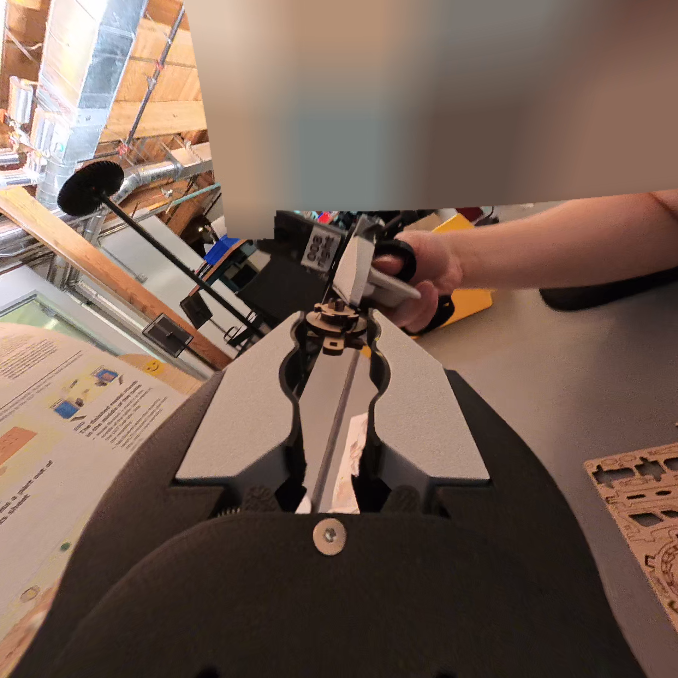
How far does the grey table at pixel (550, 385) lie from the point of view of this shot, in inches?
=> 12.2 in
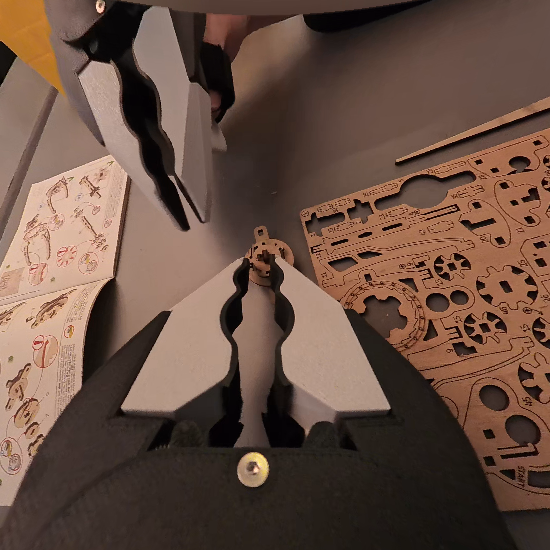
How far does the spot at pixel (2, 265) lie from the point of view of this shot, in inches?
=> 10.0 in
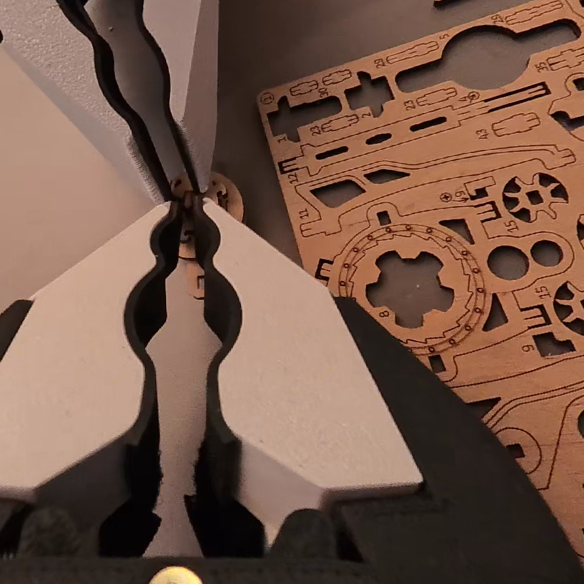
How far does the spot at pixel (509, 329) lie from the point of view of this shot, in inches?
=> 6.0 in
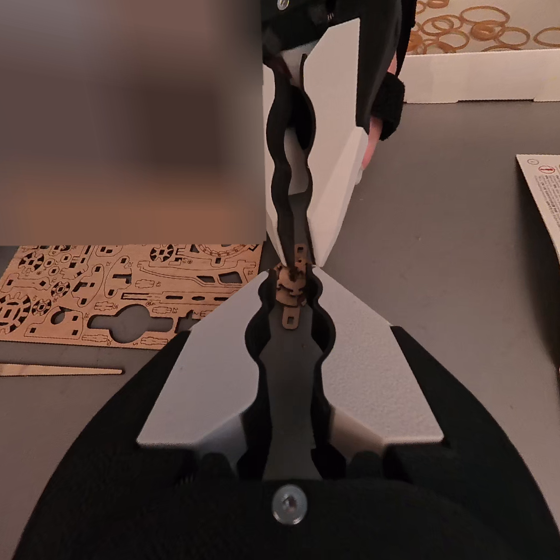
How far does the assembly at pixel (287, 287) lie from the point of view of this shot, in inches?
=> 6.3 in
